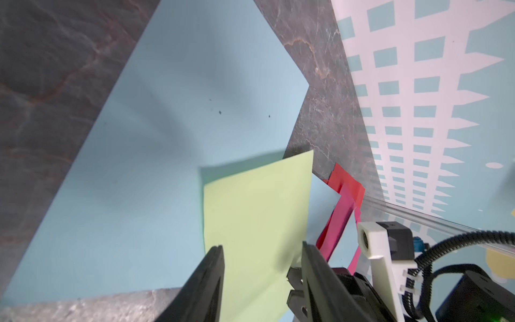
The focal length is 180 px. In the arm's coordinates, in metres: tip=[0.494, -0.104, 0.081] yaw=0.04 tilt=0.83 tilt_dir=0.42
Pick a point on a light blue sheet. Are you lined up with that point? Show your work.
Light blue sheet: at (204, 102)
Where the gripper would land if it went straight down: (202, 215)
Gap right in the image ≈ 0.006 m
Gap up in the image ≈ 0.079 m
Image right, in the arm's axes = (cos(yaw), sin(yaw)) = (cos(0.04), sin(0.04)) = (0.999, 0.040)
Image up, in the arm's axes = (-sin(yaw), cos(yaw)) = (-0.040, 0.999)
Move = gap right · image right + gap up · image up = 0.006 · (0.999, 0.040) + 0.079 · (-0.040, 0.999) = (0.003, 0.079) m
Target = tip + move = (0.494, -0.104) + (0.003, 0.079) = (0.497, -0.025) m
Distance to move = √(0.003² + 0.079²) = 0.079 m
Lined up (within 0.02 m)? 0.079 ≥ 0.02, so no
